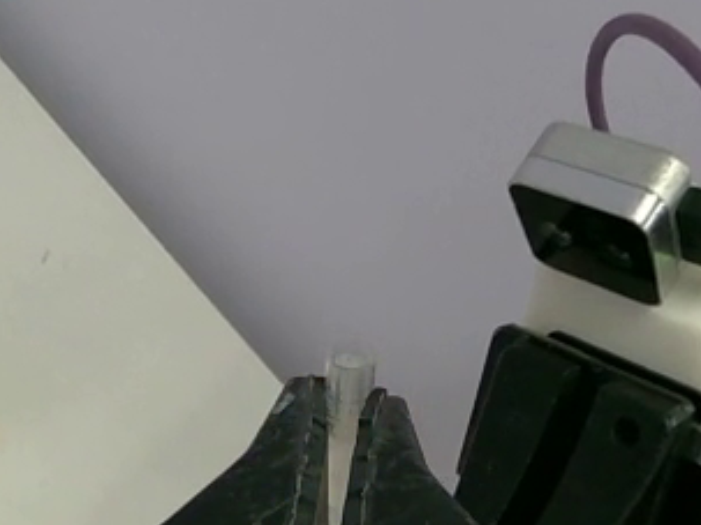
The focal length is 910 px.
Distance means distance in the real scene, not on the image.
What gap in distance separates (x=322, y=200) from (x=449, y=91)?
0.499 feet

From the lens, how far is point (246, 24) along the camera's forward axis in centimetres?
78.2

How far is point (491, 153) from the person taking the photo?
0.75 metres

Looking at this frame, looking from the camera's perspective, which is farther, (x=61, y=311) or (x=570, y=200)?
(x=61, y=311)

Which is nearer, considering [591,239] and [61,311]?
[591,239]

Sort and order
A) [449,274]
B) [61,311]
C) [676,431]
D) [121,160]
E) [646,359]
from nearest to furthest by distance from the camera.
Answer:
[676,431]
[646,359]
[61,311]
[449,274]
[121,160]

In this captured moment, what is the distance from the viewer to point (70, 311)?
2.325 ft

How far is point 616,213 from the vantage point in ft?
0.71

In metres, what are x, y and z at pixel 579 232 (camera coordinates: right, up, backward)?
(0.059, 0.008, -0.232)

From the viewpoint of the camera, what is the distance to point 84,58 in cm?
84.3

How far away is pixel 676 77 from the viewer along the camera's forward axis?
2.211 feet

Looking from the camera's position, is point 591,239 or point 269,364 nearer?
point 591,239

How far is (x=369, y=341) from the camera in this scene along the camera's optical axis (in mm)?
850

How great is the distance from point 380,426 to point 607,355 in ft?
0.47

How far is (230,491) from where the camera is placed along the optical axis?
0.10m

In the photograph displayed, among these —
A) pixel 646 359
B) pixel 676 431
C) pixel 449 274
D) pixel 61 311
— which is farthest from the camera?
pixel 449 274

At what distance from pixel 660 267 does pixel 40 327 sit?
550 mm

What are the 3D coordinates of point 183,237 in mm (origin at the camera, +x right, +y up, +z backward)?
(-157, 23, -874)

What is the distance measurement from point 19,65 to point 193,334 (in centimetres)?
30.9

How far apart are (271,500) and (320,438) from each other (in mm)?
23

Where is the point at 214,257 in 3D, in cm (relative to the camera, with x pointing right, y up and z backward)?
(-12.9, 0.4, -87.2)

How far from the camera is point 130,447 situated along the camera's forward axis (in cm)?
67.4

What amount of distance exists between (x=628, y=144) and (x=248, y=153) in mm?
619
